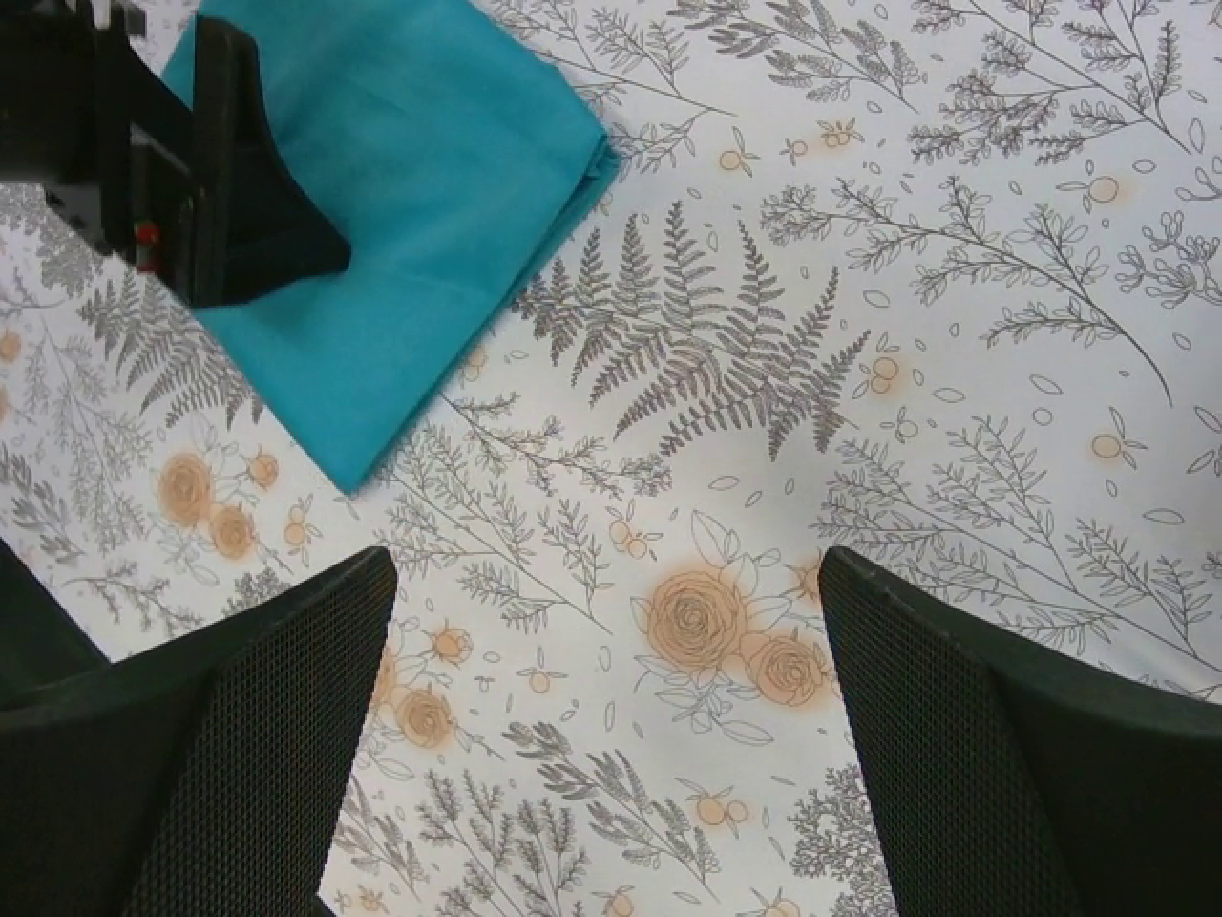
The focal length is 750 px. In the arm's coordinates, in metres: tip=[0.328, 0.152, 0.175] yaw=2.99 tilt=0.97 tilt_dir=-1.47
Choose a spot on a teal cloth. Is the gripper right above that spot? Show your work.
Teal cloth: at (451, 153)
Going straight down, the gripper lands at: (749, 535)
Gap right in the image ≈ -0.125 m
Gap up in the image ≈ 0.167 m
Image right, in the arm's axes = (cos(yaw), sin(yaw)) = (cos(2.99), sin(2.99)) = (-0.989, 0.151)
Image up, in the arm's axes = (-sin(yaw), cos(yaw)) = (-0.151, -0.989)
Move = gap right * image right + gap up * image up = -0.125 * (-0.989, 0.151) + 0.167 * (-0.151, -0.989) = (0.098, -0.184) m
New position = tip + move = (0.328, 0.152) + (0.098, -0.184) = (0.426, -0.032) m
Length of the move = sqrt(0.098^2 + (-0.184)^2) = 0.208 m
Lined up (within 0.02 m)? 0.208 >= 0.02, so no
